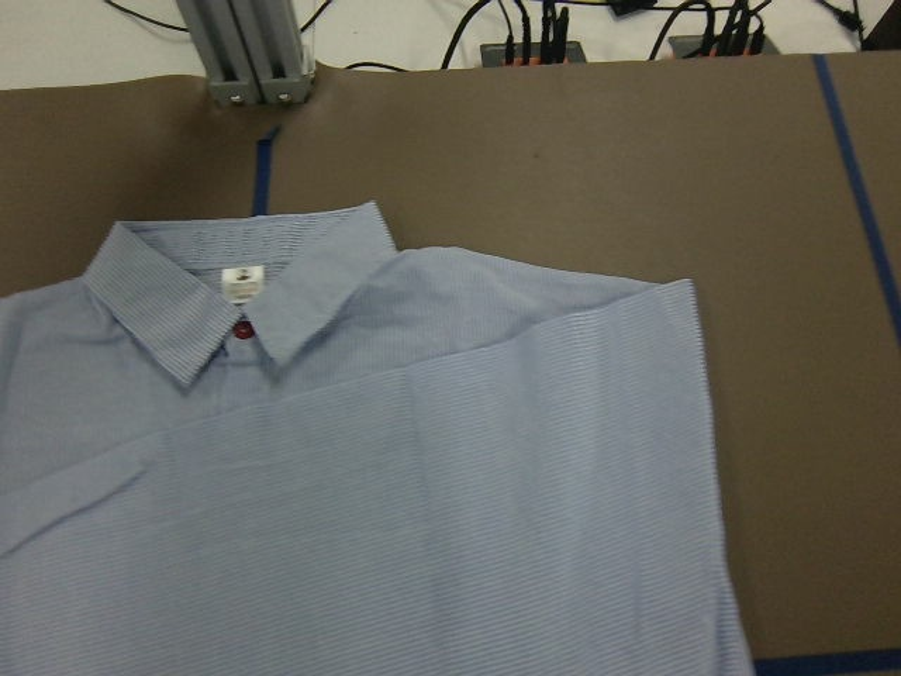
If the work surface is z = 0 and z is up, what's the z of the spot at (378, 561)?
0.0 centimeters.

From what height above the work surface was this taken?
36.7 centimeters.

